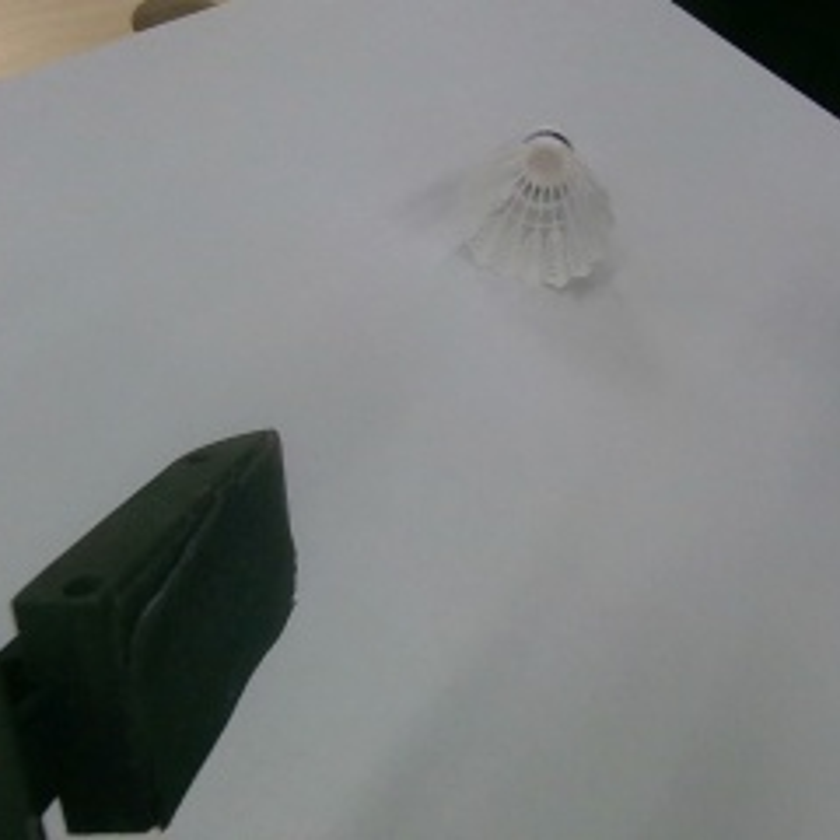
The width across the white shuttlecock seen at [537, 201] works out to 6.2cm.
